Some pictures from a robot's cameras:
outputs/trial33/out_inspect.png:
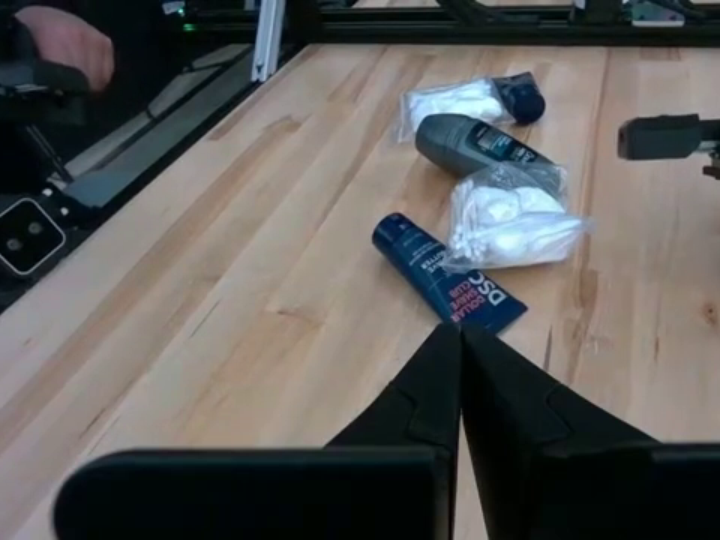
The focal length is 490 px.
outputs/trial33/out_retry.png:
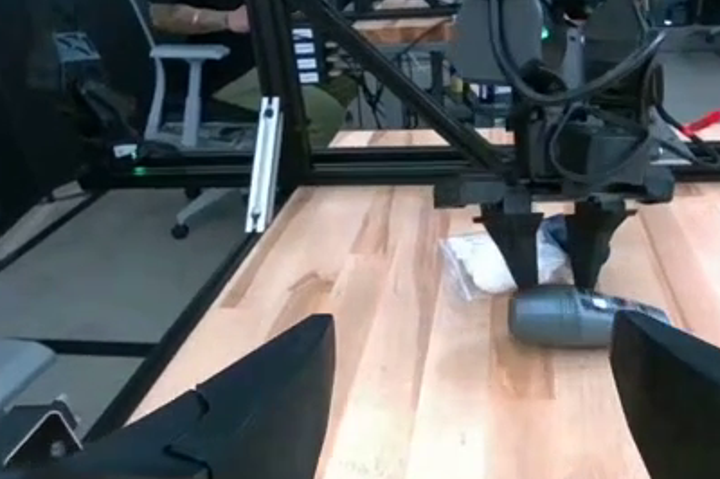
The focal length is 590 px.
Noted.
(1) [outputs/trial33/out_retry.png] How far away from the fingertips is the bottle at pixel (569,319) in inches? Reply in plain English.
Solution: From the end effector fingertips to the bottle at pixel (569,319) it is 11.8 inches.
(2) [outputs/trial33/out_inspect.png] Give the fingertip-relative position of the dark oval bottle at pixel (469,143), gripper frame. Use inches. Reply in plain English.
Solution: The hand-frame displacement from the fingertips to the dark oval bottle at pixel (469,143) is 0.9 inches to the right, 0.6 inches up and 10.6 inches forward.
